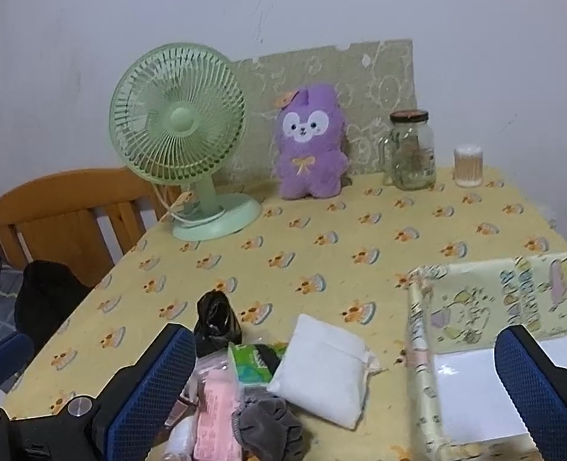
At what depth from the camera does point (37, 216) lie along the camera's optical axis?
98.5 centimetres

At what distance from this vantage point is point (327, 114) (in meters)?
0.672

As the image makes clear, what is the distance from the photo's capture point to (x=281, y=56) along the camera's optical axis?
702mm

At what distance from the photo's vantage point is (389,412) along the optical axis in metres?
0.260

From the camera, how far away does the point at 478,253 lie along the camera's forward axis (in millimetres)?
425

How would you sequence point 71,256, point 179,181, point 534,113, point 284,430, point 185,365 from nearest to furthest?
1. point 185,365
2. point 284,430
3. point 179,181
4. point 534,113
5. point 71,256

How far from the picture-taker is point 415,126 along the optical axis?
60.5 cm

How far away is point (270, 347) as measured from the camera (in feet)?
1.050

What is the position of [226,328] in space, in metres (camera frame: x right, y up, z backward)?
(-0.049, -0.082, -0.301)

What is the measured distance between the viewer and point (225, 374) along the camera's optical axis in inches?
12.29

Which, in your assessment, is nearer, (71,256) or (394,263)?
(394,263)

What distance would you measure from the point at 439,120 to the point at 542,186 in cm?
30.7

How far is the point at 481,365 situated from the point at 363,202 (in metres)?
0.416

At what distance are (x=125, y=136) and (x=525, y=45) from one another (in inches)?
30.73

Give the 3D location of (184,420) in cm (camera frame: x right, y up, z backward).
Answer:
(-8.6, -15.3, -26.6)

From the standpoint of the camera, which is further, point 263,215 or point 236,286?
point 263,215

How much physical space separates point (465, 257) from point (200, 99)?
1.416 feet

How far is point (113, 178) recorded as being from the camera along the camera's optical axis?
34.11 inches

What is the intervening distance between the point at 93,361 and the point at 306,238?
1.158 feet

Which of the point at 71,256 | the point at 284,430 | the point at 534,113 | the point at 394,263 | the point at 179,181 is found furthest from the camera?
the point at 71,256

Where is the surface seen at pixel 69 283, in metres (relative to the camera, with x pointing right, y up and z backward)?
(-0.593, -0.144, -0.880)

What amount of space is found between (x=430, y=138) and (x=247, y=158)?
0.401m

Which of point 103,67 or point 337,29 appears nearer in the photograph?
point 337,29
